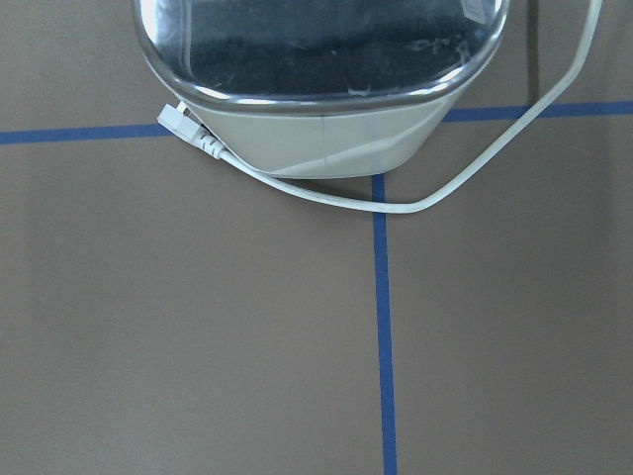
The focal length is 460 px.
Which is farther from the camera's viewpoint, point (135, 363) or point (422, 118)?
point (135, 363)

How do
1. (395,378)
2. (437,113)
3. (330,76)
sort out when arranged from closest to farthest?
(330,76) < (437,113) < (395,378)

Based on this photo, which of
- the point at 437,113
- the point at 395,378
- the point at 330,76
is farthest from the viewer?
the point at 395,378

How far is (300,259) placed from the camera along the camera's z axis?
0.36 metres

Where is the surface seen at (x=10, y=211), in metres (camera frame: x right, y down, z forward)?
(-0.247, -0.023, 0.369)

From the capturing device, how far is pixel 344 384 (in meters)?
0.35

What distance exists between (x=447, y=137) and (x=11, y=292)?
0.37 m

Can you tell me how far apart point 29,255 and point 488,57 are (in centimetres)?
36.1

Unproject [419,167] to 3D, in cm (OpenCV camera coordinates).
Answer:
(8.0, -5.6, 35.6)

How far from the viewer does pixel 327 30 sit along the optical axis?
0.581 ft

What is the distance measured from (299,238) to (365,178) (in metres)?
0.07

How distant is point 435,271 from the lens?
0.35 m

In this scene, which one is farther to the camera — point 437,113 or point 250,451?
point 250,451

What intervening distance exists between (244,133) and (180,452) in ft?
0.87

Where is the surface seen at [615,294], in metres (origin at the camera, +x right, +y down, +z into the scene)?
(0.227, 0.042, 0.347)

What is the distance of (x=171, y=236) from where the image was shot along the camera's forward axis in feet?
1.19

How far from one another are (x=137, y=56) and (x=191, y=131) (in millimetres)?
90

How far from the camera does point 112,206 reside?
1.198ft

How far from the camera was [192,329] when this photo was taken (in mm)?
359

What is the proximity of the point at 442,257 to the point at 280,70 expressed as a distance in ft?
0.73

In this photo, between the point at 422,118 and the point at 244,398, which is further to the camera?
the point at 244,398

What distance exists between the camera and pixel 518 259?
35.1cm

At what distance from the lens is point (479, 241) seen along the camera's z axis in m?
0.35
